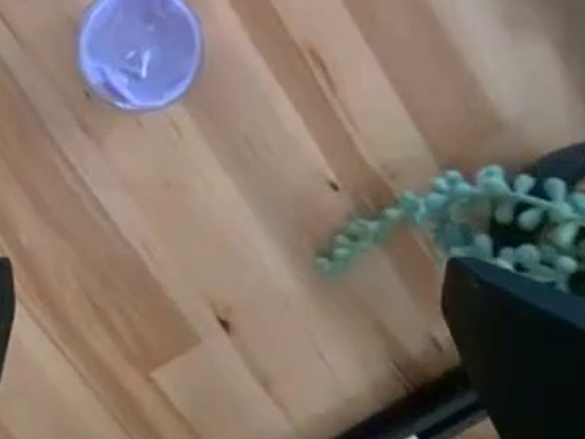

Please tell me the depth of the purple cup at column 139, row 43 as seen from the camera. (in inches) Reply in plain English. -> The image puts the purple cup at column 139, row 43 at a depth of 9.7 in.
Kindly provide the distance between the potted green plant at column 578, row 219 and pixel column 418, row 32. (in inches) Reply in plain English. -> The 3D distance between the potted green plant at column 578, row 219 and pixel column 418, row 32 comes to 4.2 in.
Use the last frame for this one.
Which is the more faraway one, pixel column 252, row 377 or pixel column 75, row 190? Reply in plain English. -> Comparing pixel column 252, row 377 with pixel column 75, row 190, the object at greater depth is pixel column 252, row 377.
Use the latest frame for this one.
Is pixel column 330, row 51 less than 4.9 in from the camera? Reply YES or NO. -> NO.
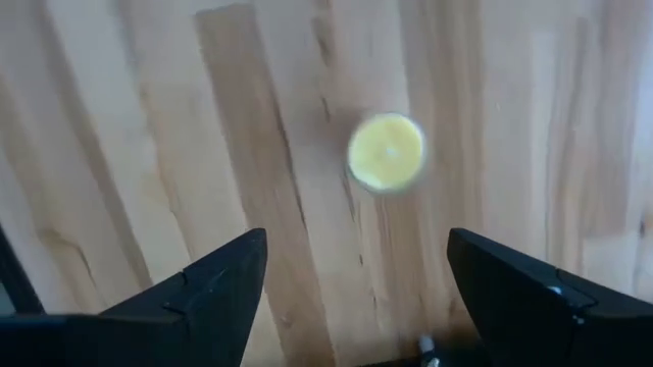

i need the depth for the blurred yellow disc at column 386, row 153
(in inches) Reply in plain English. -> The image puts the blurred yellow disc at column 386, row 153 at a depth of 8.1 in.
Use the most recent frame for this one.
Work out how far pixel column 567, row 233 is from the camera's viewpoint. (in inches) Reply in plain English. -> Along the camera's viewing axis, pixel column 567, row 233 is 10.4 in out.
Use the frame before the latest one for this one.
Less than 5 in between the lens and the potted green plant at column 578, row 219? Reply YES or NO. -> NO.
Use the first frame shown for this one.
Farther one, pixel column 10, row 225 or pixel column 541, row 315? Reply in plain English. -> Between pixel column 10, row 225 and pixel column 541, row 315, the greater distance from the camera belongs to pixel column 10, row 225.
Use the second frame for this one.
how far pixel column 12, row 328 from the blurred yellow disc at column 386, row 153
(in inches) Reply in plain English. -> Pixel column 12, row 328 and the blurred yellow disc at column 386, row 153 are 7.3 in apart.
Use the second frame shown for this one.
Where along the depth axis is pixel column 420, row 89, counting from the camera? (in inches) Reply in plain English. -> The image puts pixel column 420, row 89 at a depth of 9.0 in.
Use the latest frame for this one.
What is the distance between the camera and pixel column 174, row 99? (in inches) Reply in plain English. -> From where the picture was taken, pixel column 174, row 99 is about 8.8 in away.
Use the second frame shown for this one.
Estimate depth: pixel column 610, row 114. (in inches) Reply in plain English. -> The distance from the camera to pixel column 610, row 114 is 9.4 in.
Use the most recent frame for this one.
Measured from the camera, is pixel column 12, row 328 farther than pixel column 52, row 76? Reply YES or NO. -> NO.
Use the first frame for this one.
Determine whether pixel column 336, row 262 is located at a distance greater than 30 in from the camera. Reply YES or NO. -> NO.
